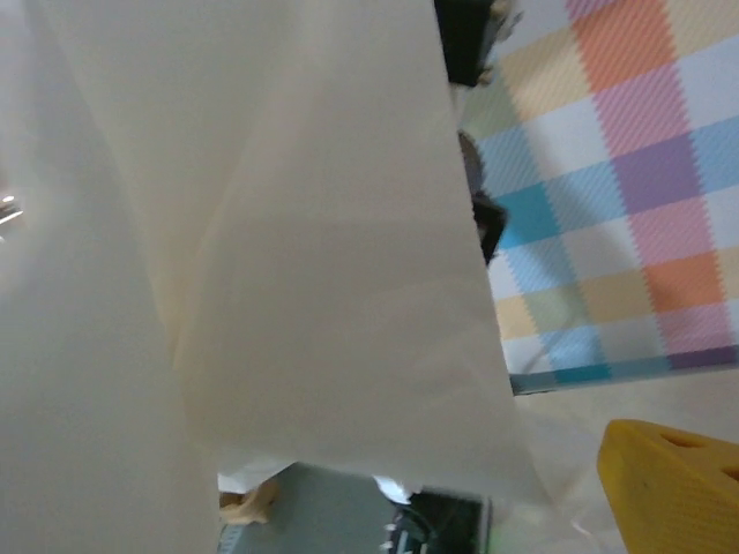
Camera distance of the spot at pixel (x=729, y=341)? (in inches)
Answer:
26.5 in
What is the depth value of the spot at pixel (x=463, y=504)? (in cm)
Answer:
62.3 cm
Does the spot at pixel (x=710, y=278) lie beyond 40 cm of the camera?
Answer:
Yes
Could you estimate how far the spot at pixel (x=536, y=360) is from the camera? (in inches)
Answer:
31.7 in
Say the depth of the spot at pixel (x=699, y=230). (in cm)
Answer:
59.7 cm
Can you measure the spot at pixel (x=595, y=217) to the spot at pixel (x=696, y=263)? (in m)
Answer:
0.153 m
